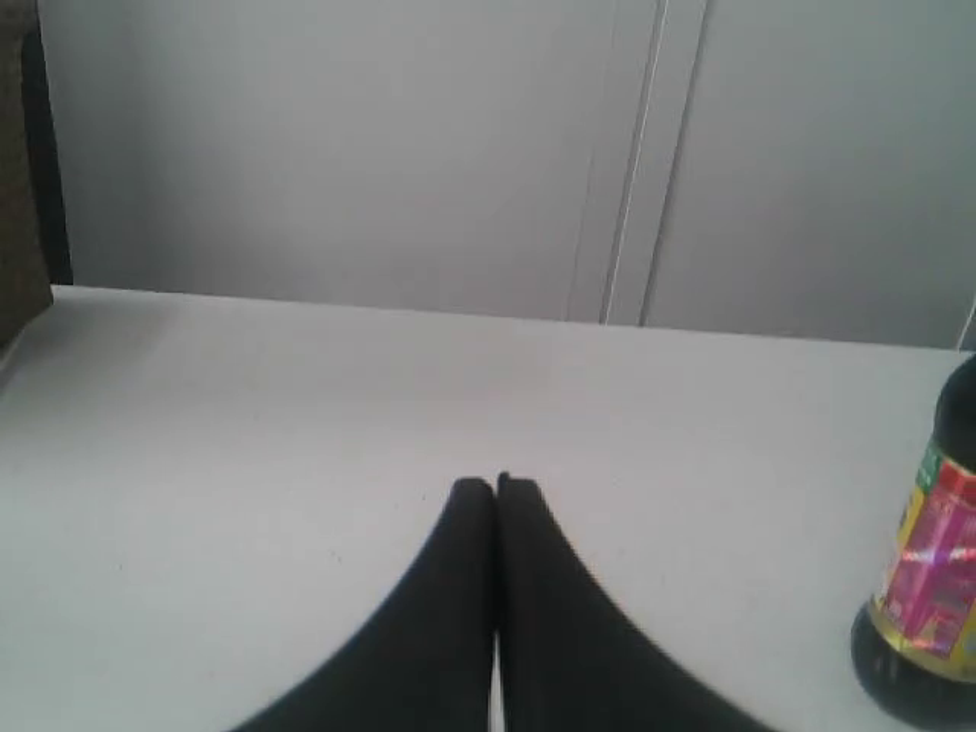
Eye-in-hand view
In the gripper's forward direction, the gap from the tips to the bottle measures 0.170 metres.
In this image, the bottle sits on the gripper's right.
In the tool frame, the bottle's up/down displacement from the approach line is 0.174 metres down.
